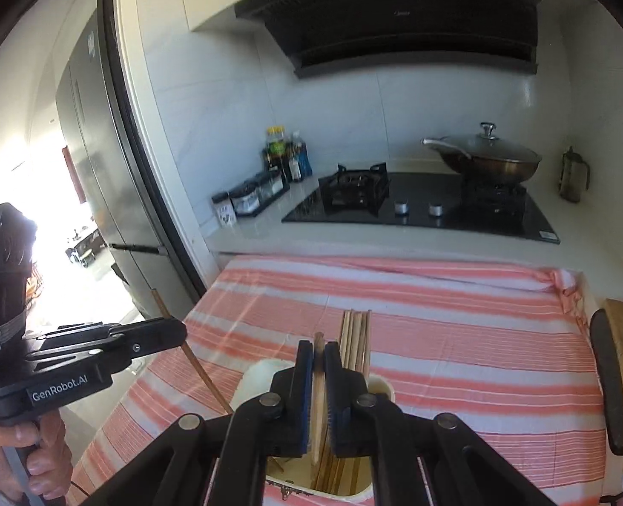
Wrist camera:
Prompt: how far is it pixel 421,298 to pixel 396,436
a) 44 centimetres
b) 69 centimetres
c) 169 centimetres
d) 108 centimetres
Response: a) 44 centimetres

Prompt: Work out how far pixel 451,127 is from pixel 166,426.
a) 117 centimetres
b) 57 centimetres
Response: a) 117 centimetres

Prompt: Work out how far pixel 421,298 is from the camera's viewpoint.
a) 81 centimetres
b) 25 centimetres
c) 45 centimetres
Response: c) 45 centimetres

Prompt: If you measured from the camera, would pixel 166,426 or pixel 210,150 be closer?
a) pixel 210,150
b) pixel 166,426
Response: b) pixel 166,426

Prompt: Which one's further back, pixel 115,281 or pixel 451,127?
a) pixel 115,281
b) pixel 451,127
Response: a) pixel 115,281

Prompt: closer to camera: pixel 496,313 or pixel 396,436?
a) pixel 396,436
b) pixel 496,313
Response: a) pixel 396,436

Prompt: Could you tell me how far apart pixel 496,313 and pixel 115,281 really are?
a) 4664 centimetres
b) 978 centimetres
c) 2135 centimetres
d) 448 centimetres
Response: d) 448 centimetres

